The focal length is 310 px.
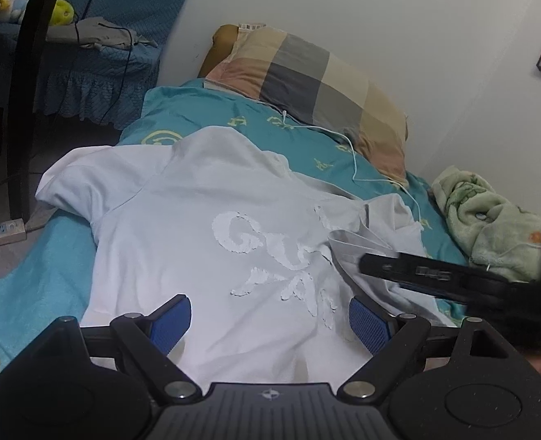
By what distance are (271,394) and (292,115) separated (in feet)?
2.834

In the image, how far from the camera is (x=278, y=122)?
75.7 cm

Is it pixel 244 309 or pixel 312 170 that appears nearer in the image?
pixel 244 309

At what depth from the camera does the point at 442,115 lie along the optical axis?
123.2 centimetres

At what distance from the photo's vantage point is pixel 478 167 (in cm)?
107.6

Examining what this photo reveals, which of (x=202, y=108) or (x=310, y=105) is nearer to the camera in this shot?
(x=202, y=108)

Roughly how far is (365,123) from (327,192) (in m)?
0.570

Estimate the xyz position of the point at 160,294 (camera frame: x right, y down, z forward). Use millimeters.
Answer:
(-78, 52, 204)

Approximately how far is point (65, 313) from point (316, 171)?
503 millimetres

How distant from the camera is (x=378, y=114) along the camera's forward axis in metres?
0.982

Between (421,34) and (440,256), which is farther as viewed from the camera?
(421,34)

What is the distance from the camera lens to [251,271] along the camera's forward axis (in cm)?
26.2

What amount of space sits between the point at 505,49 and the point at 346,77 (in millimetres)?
933

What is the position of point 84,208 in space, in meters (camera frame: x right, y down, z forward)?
(-0.168, -0.011, 0.240)

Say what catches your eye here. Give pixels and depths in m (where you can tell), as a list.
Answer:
- white cable [355,166]
- white T-shirt [194,228]: 0.275 m
- checked pillow [309,81]: 0.884 m
- teal bed sheet [227,113]: 0.615 m
- power strip [2,232]
- green blanket [493,224]: 0.606 m

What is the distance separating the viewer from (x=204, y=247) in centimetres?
26.3

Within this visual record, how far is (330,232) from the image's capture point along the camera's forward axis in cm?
34.8

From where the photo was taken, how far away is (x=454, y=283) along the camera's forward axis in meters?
0.191
